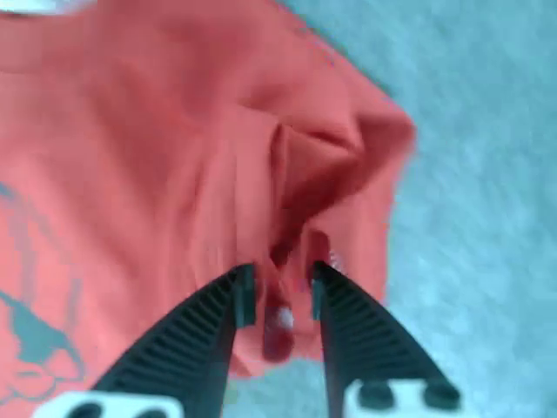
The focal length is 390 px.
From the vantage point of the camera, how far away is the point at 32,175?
13.9 cm

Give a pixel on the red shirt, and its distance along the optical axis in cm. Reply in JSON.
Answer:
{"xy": [131, 156], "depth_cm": 13.6}

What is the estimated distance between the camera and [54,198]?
0.463 feet

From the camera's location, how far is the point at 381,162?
0.13 meters

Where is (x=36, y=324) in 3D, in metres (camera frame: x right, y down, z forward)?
(-0.100, 0.047, 0.163)

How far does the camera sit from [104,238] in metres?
0.14

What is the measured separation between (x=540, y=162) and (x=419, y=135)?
4.6 cm

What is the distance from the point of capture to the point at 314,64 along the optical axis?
0.400ft

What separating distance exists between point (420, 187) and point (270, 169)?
6.2cm

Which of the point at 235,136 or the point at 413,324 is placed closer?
the point at 235,136

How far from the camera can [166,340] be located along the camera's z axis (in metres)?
0.10

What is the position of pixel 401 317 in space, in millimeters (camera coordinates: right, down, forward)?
(54, 47, 171)

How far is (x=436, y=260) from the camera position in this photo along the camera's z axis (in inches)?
6.36

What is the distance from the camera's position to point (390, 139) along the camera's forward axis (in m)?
0.13

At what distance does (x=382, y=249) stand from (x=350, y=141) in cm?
4.2

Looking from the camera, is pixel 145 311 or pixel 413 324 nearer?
pixel 145 311

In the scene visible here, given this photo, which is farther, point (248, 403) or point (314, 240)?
point (248, 403)

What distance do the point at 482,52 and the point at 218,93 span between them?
0.09 metres
